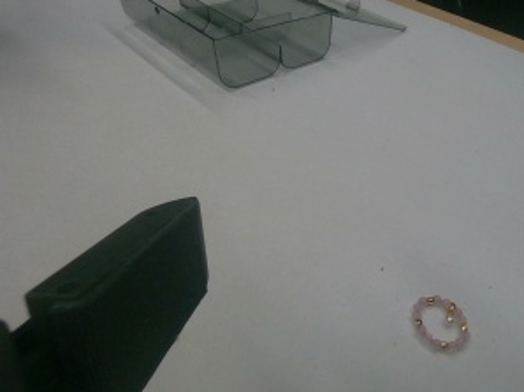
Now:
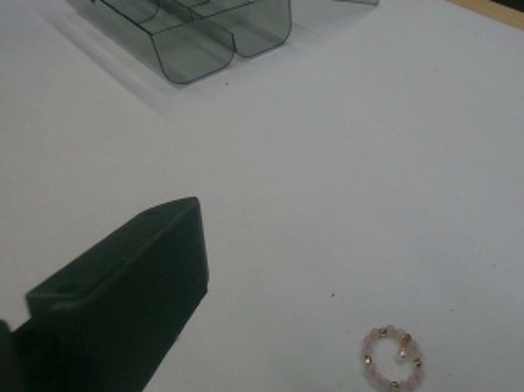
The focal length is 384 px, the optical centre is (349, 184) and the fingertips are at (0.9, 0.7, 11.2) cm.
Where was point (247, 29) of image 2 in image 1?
[288, 44]
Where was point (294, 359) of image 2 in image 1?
[351, 320]
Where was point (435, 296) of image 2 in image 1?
[475, 274]
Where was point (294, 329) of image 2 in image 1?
[349, 295]
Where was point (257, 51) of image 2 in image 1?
[299, 64]
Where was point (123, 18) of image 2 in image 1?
[187, 26]
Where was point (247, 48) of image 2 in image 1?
[289, 60]
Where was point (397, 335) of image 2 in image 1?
[443, 304]
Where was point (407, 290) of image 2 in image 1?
[449, 268]
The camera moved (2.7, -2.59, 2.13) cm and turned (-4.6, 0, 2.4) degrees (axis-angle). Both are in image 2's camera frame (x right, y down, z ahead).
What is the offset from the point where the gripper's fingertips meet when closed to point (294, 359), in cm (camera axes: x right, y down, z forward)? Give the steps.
Match in image 1: (351, 320)
Lens distortion: small
With the camera's turn undone = (351, 320) rotated by (4.6, 0, -2.4) degrees = (356, 286)
Parallax in y = 286 − 359 = -73 px
Pixels from centre = 286 − 184 = 102 px
Depth = (focal length × move down − pixels from centre × move ahead) / parallax = (384 × (-2.59) − 102 × 2.13) / (-73) = (-994.56 − 217.26) / (-73) = -1211.82 / (-73) = 16.6 cm
Right of the camera = (x − centre x) × depth / focal length = (294 − 349) × 16.6 / 384 = -2.4 cm
Down from the camera = (y − centre y) × depth / focal length = (359 − 184) × 16.6 / 384 = 7.6 cm
From the fingertips = (right, down, depth) − fingertips = (-2.4, 7.6, 16.6) − (0.9, 0.7, 11.2) = (-3.3, 6.9, 5.4) cm
Between the fingers? no
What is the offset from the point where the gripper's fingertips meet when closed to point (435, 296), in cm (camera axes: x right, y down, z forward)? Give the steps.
Match in image 1: (475, 274)
Lens distortion: small
With the camera's turn undone = (475, 274) rotated by (4.6, 0, -2.4) degrees = (476, 237)
Parallax in y = 237 − 296 = -59 px
Pixels from centre = 237 − 184 = 53 px
Depth = (focal length × move down − pixels from centre × move ahead) / parallax = (384 × (-2.59) − 53 × 2.13) / (-59) = (-994.56 − 112.89) / (-59) = -1107.45 / (-59) = 18.8 cm
Right of the camera = (x − centre x) × depth / focal length = (435 − 349) × 18.8 / 384 = 4.2 cm
Down from the camera = (y − centre y) × depth / focal length = (296 − 184) × 18.8 / 384 = 5.5 cm
From the fingertips = (right, down, depth) − fingertips = (4.2, 5.5, 18.8) − (0.9, 0.7, 11.2) = (3.3, 4.8, 7.6) cm
Between the fingers? no
